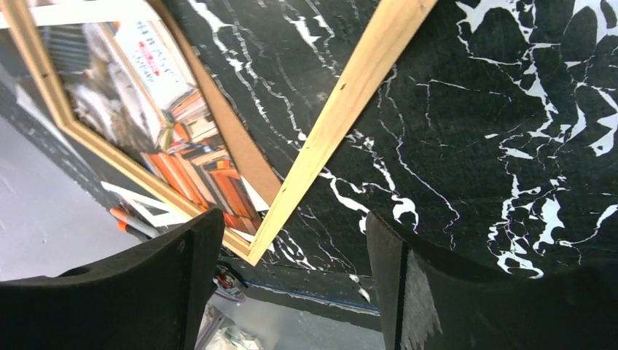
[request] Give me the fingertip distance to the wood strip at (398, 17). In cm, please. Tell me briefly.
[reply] Something like 10.2 cm.
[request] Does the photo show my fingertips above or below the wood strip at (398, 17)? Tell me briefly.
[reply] The fingertips appear below the wood strip at (398, 17) in the photo.
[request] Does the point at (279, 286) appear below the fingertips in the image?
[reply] Yes.
